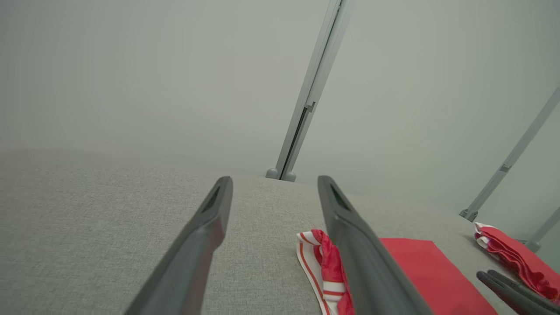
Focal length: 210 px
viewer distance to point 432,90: 73 cm.
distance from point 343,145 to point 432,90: 36 cm.
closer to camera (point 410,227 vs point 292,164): Point 410,227.
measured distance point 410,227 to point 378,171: 47 cm.
